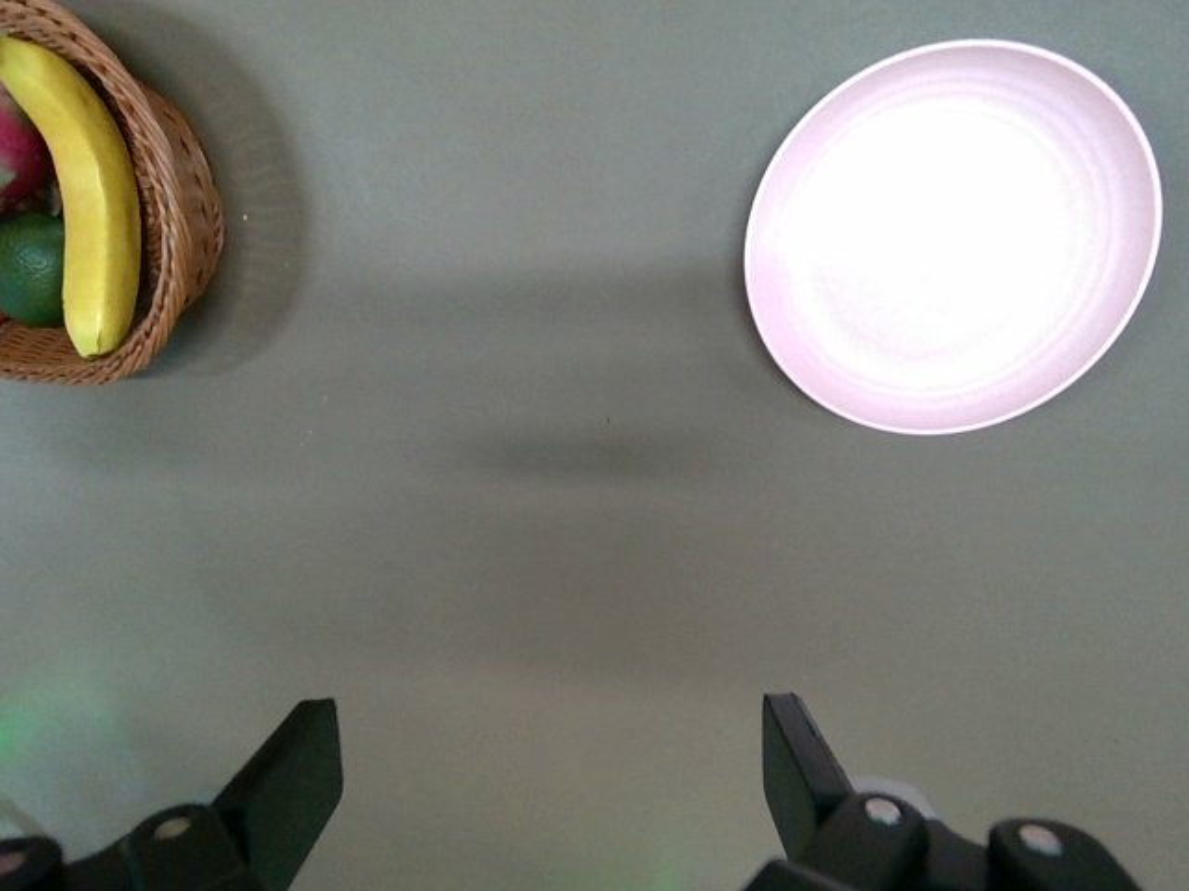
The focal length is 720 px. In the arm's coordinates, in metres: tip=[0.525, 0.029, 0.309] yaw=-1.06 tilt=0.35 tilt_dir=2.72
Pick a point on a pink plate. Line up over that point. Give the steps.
Pink plate: at (952, 231)
Spot straight below the gripper: (716, 391)
Error right in the image ≈ 0.121 m
Error up in the image ≈ 0.096 m
Image right, in the arm's axes = (cos(yaw), sin(yaw)) = (cos(-1.06), sin(-1.06)) = (0.489, -0.872)
Image up, in the arm's axes = (-sin(yaw), cos(yaw)) = (0.872, 0.489)
Move = error right × image right + error up × image up = 0.121 × (0.489, -0.872) + 0.096 × (0.872, 0.489) = (0.143, -0.059) m
Goal = tip + move = (0.525, 0.029) + (0.143, -0.059) = (0.668, -0.030) m
Distance to move = √(0.143² + (-0.059)²) = 0.155 m
Lined up before the move (within 0.02 m)? 0.155 ≥ 0.02, so no
